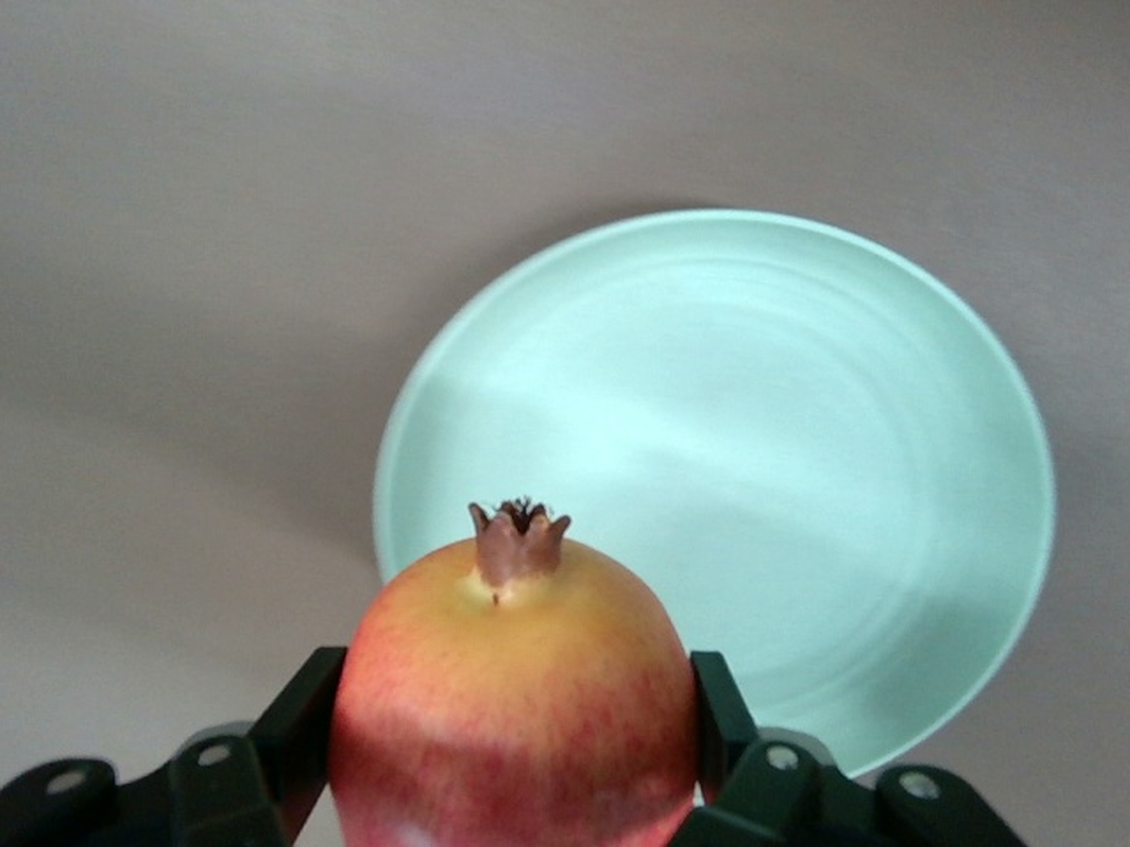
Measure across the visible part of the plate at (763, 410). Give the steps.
Physical size ≈ 21.4 cm
Edges: (442, 331), (1041, 584)
Apparent size = √((1041 - 442)² + (584 - 331)²) = 650 px
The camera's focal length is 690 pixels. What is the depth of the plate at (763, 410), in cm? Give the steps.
Depth = focal length × physical size / apparent size = 690 × 21.4 / 650 = 22.7 cm
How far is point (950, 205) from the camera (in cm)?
21.6
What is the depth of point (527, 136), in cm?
22.1
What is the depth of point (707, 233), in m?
0.213
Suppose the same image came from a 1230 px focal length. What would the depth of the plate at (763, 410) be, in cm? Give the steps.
Depth = focal length × physical size / apparent size = 1230 × 21.4 / 650 = 40.5 cm
